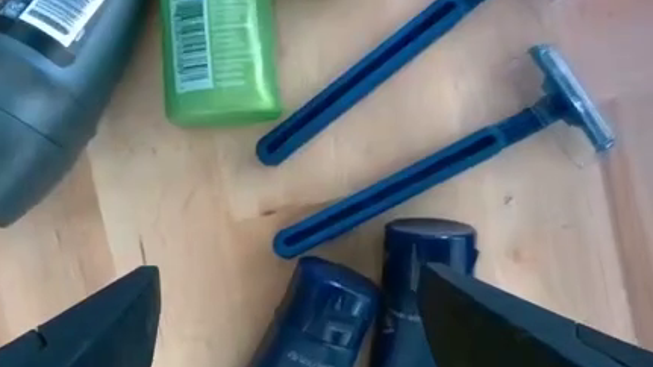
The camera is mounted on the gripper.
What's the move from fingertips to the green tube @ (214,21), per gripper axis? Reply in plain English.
Travel 23 millimetres left, 56 millimetres up and 64 millimetres forward.
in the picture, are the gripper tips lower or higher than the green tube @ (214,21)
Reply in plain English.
In the picture, the gripper tips appear lower than the green tube @ (214,21).
